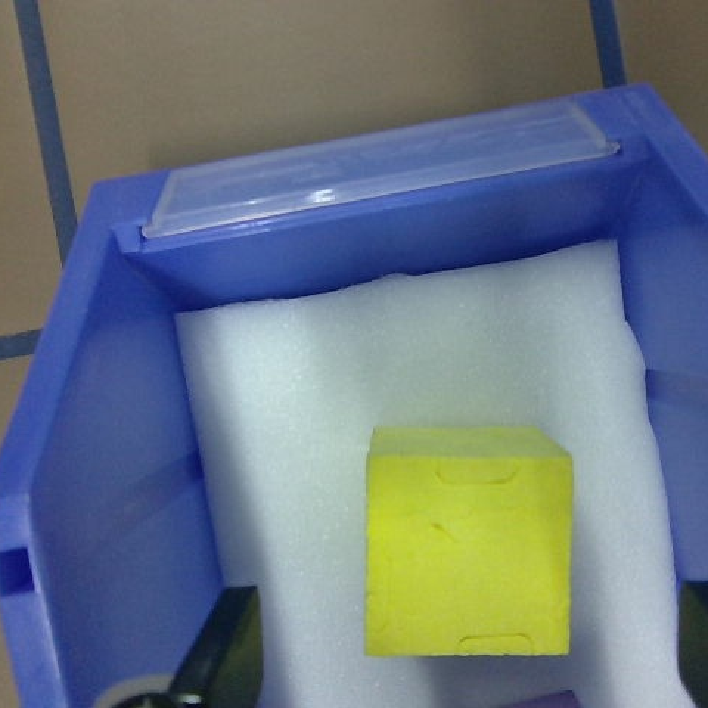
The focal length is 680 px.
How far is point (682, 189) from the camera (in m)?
0.201
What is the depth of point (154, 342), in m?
0.235
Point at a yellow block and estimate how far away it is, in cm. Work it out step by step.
Pixel: (468, 502)
Edges: (368, 542), (570, 542)
Apparent size = 570 - 368 = 202 px
Physical size ≈ 5.8 cm
Depth = focal length * physical size / apparent size = 680 * 5.8 / 202 = 19.5 cm
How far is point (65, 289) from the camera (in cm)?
20.3
